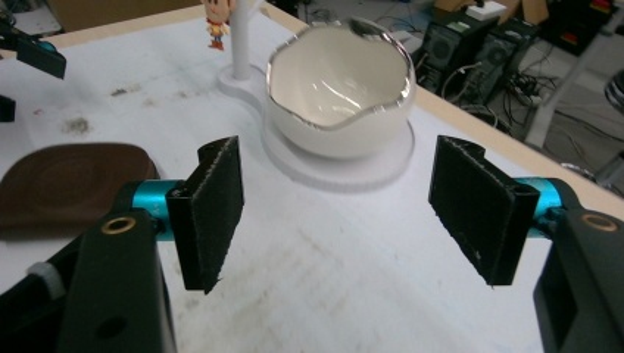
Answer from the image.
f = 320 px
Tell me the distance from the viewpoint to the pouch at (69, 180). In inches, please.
It's roughly 9.8 inches from the lens.

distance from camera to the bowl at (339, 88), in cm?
Its depth is about 32.9 centimeters.

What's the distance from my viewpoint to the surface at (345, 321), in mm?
Somewhere near 223 millimeters.

